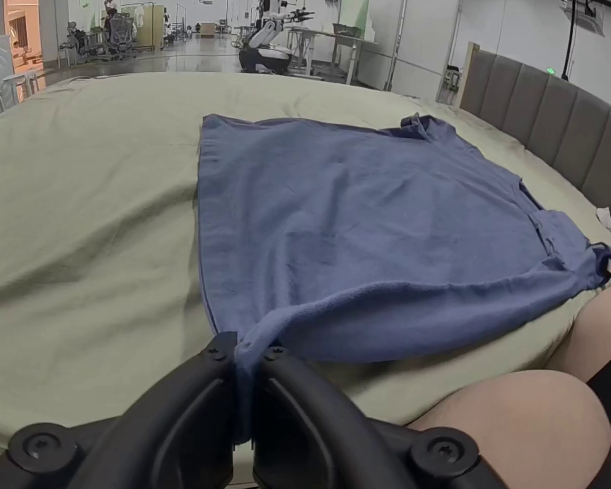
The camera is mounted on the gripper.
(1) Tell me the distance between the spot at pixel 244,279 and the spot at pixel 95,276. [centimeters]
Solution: approx 11.6 centimeters
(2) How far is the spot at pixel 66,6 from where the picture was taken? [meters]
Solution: It's roughly 2.906 meters from the lens.
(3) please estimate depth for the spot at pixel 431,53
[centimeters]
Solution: 245.8 centimeters.
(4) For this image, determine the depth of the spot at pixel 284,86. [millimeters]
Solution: Close to 806 millimeters.
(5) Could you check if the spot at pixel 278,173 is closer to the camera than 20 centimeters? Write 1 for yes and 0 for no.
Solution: 0
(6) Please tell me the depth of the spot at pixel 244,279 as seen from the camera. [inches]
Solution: It's about 8.1 inches away.
